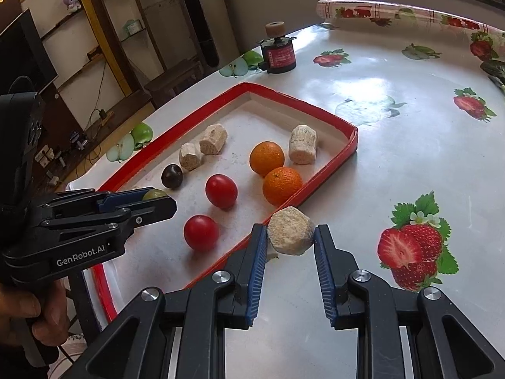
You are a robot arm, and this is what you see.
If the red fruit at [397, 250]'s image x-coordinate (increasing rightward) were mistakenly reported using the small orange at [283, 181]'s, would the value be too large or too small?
too small
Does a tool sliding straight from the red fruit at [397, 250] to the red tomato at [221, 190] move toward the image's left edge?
yes
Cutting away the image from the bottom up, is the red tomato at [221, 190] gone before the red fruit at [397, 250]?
no
